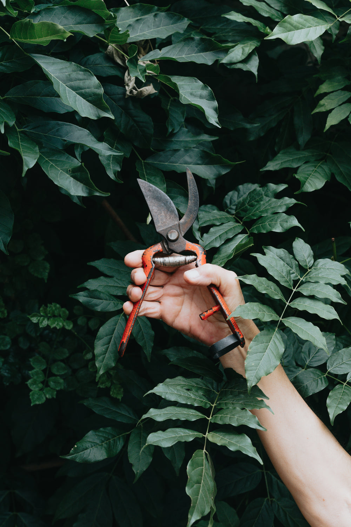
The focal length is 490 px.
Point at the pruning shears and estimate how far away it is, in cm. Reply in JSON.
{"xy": [172, 248], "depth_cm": 54.5}
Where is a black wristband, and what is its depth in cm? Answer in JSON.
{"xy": [224, 345], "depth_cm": 53.4}
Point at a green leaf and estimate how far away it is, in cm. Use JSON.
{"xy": [67, 135], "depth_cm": 52.5}
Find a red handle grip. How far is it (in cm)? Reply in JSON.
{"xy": [145, 286], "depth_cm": 54.1}
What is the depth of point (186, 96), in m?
0.547
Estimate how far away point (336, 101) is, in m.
0.608
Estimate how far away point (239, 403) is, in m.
0.486
